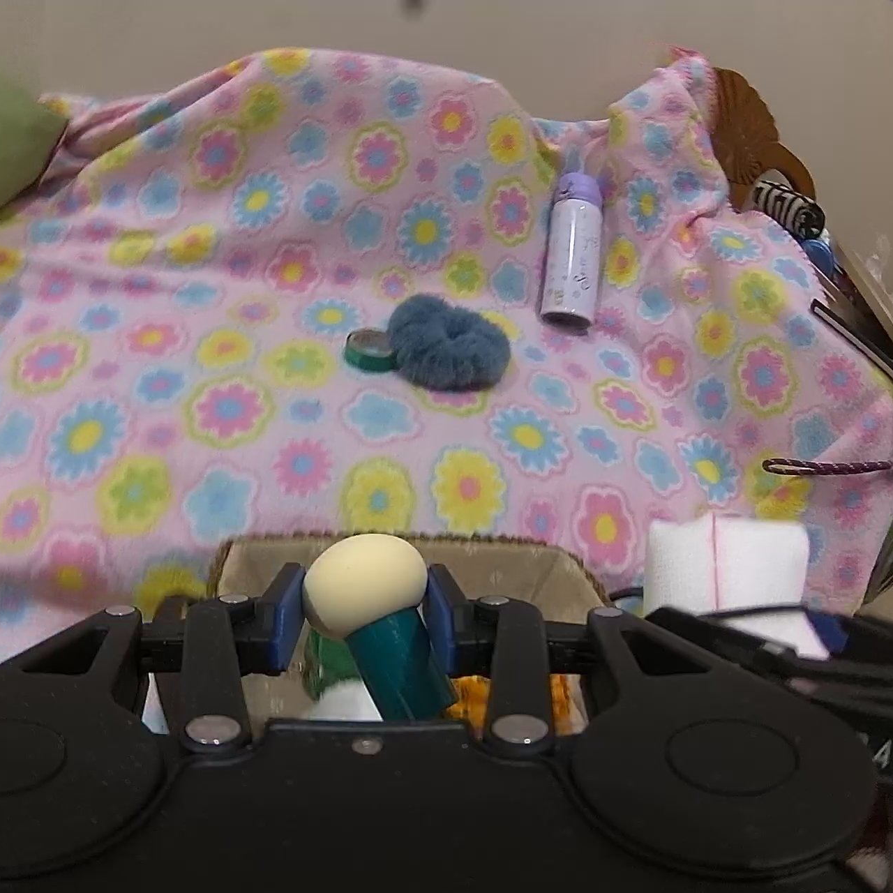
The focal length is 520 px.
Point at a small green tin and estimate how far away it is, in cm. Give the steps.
Location: (370, 347)
Edges: (343, 350), (393, 350)
Size in pixels = 393 - 343 = 50 px
Real size: about 4.3 cm
Distance = focal length * real size / size in pixels = 520 * 4.3 / 50 = 44.7 cm
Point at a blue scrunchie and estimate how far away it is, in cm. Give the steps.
Location: (447, 347)
Edges: (386, 325), (504, 371)
Size in pixels = sqrt((504 - 386)^2 + (371 - 325)^2) = 127 px
Real size: about 11.0 cm
Distance = focal length * real size / size in pixels = 520 * 11.0 / 127 = 45.0 cm
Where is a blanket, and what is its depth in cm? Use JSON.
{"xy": [155, 391], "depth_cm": 37.9}
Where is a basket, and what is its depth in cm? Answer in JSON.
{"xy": [571, 569], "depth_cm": 32.1}
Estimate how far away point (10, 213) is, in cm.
43.1
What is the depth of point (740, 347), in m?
0.398
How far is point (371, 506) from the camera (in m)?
0.334
